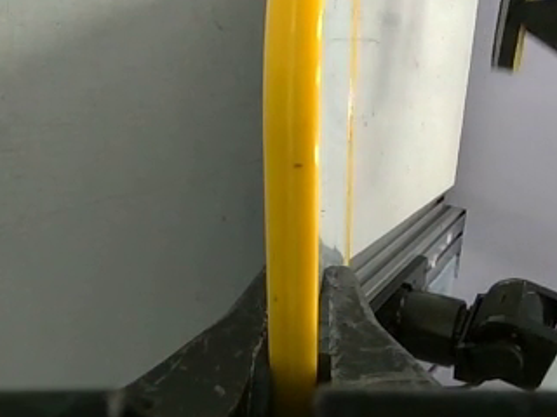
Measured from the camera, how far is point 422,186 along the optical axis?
657 millimetres

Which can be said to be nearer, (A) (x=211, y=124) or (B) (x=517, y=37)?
(A) (x=211, y=124)

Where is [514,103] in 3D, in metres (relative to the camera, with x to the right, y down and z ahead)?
(0.286, -0.127, 0.805)

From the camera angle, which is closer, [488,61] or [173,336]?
[173,336]

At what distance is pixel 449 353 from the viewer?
580mm

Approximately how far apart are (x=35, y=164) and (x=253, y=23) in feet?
0.451

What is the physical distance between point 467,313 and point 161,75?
416mm

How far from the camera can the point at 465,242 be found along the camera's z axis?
870 mm

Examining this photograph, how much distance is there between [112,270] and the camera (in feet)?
0.835

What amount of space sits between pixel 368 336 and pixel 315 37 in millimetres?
45

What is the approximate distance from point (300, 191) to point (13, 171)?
146mm

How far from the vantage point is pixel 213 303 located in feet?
1.068

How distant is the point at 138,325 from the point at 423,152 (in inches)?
16.79

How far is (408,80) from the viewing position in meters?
0.556

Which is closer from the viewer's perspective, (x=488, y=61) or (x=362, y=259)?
(x=362, y=259)

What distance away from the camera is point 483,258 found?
0.866 m

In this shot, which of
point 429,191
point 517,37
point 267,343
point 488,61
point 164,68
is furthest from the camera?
point 488,61

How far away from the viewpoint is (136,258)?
26.6 cm

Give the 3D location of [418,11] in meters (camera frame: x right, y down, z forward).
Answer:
(0.115, -0.161, 0.548)

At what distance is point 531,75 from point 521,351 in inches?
15.25

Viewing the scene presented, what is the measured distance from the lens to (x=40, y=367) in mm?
230

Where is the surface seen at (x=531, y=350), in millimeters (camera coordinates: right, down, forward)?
(203, 114, 533)

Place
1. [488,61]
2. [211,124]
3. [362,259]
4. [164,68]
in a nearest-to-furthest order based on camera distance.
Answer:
[164,68], [211,124], [362,259], [488,61]
